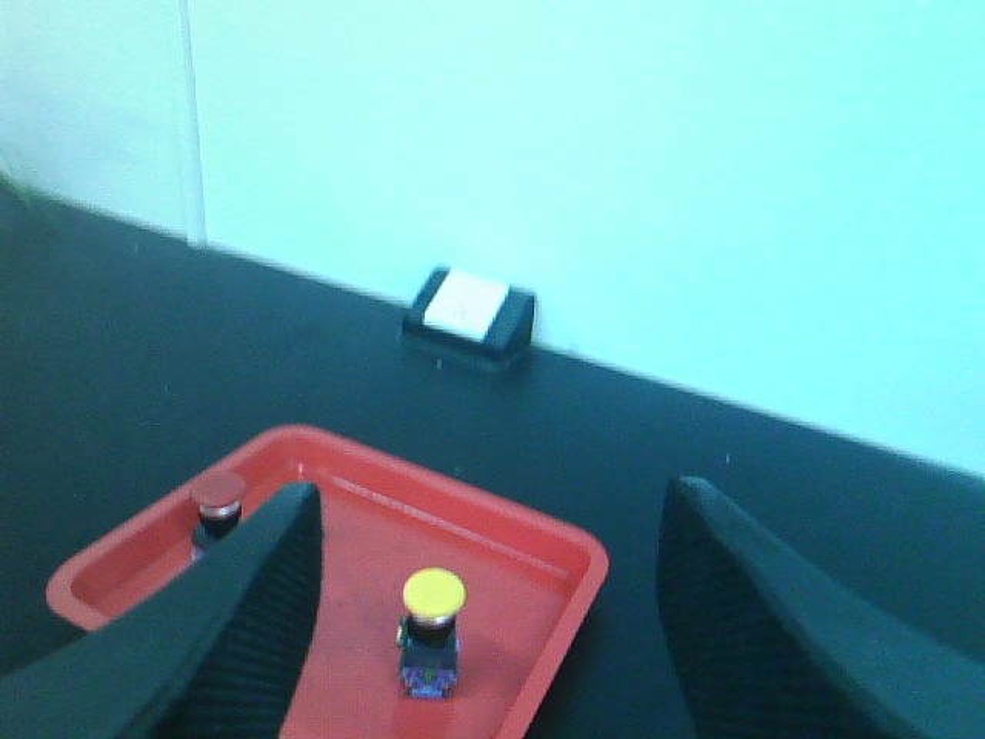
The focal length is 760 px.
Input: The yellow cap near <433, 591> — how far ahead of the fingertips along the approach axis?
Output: roughly 28.6 centimeters
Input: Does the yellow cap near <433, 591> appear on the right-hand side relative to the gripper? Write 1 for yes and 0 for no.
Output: 0
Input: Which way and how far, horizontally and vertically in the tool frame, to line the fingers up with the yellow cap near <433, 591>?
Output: left 3.3 centimeters / down 24.3 centimeters
